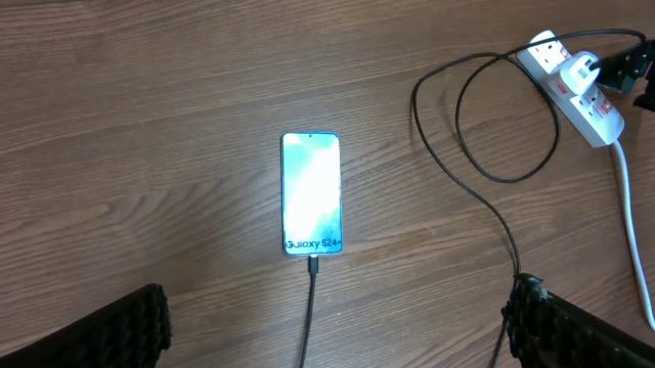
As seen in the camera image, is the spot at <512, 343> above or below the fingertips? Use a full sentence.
The spot at <512, 343> appears below the fingertips in the camera image.

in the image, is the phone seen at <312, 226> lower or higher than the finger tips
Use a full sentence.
The phone seen at <312, 226> is higher in the image.

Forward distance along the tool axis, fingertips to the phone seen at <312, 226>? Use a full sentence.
Looking down the gripper's axis, the fingertips are behind the phone seen at <312, 226> by 11.3 in.

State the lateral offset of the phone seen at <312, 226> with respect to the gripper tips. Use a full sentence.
The left-right offset of the phone seen at <312, 226> with respect to the end effector is 0.8 in left.

